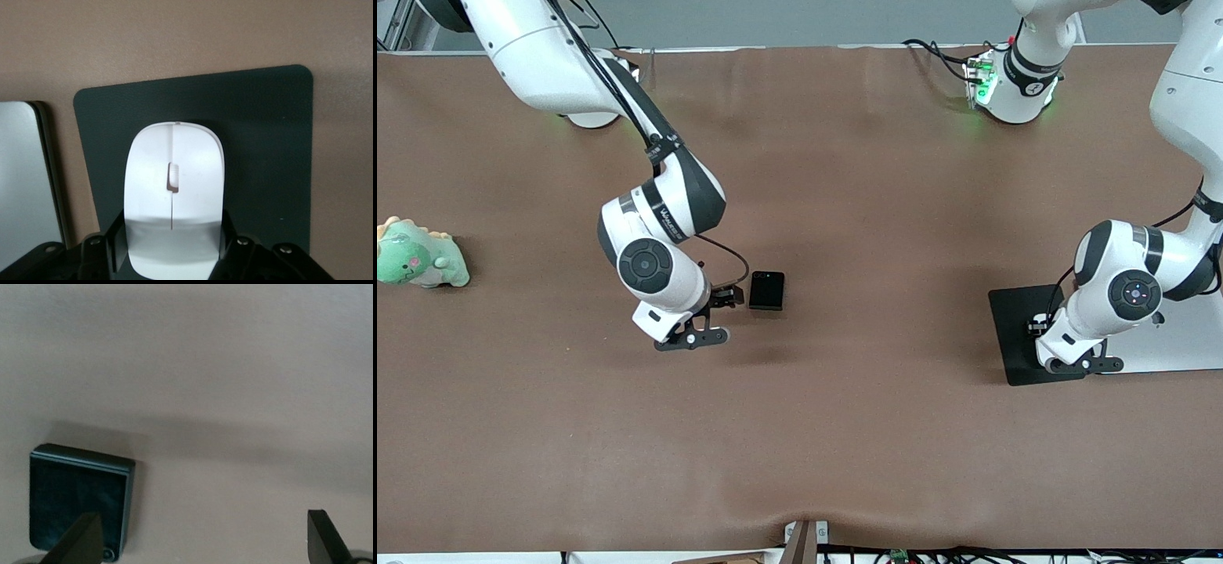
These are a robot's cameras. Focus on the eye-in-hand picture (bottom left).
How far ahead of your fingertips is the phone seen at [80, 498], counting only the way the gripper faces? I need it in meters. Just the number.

0.084

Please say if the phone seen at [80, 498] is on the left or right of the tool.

left

